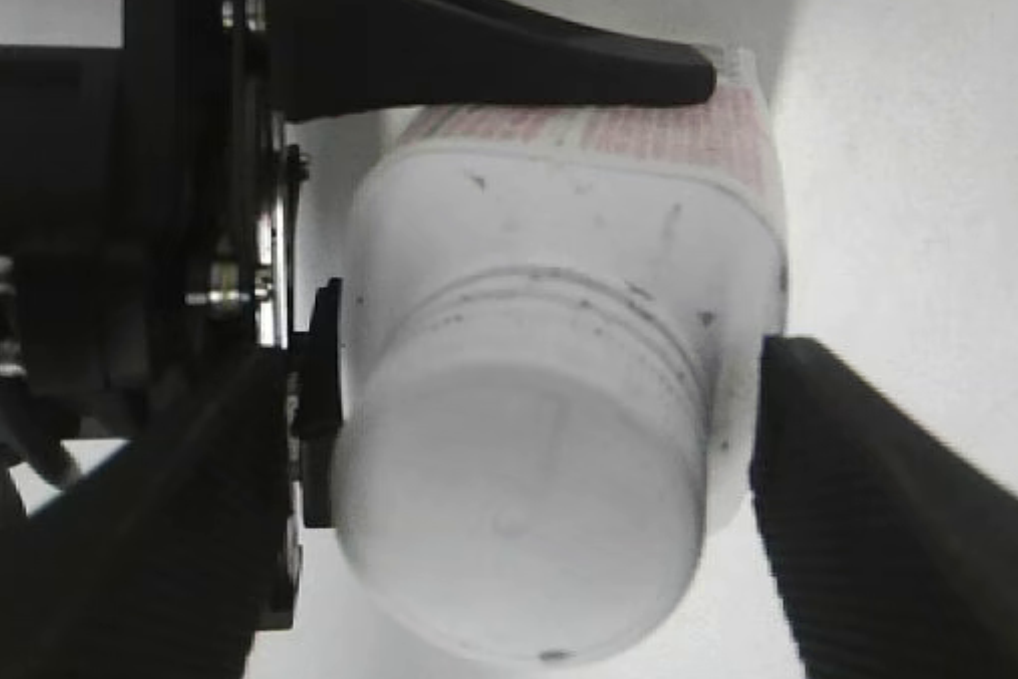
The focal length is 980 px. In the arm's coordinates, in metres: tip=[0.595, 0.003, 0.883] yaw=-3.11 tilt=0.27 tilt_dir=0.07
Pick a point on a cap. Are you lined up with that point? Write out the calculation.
Cap: at (531, 515)
Going straight down, the gripper lands at: (523, 413)
Offset right in the image ≈ 0.007 m
Offset up in the image ≈ 0.006 m (as if seen from straight overhead; perspective puts the point's pixel below the landing spot)
Image right, in the arm's axes = (cos(yaw), sin(yaw)) = (cos(-3.11), sin(-3.11)) = (-1.000, -0.032)
Image up, in the arm's axes = (-sin(yaw), cos(yaw)) = (0.032, -1.000)
Move = offset right · image right + offset up · image up = 0.007 · (-1.000, -0.032) + 0.006 · (0.032, -1.000) = (-0.007, -0.006) m
Goal = tip + move = (0.595, 0.003) + (-0.007, -0.006) = (0.588, -0.003) m
Length of the move = √((-0.007)² + (-0.006)²) = 0.009 m
Lined up (within 0.02 m)? 0.009 < 0.02, so yes
